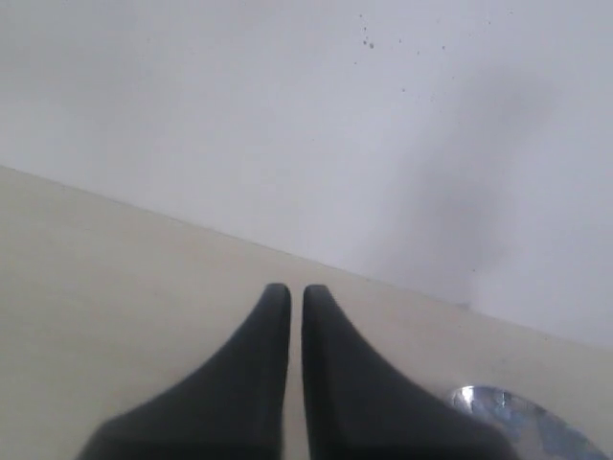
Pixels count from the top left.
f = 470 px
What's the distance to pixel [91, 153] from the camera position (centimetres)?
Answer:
63.1 cm
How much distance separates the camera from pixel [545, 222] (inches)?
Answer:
26.9 in
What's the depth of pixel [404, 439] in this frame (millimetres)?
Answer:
51 mm
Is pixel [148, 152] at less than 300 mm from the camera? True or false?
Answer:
false
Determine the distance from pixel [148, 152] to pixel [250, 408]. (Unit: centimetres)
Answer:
61.2 cm
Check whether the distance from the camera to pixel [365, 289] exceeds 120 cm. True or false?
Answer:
false
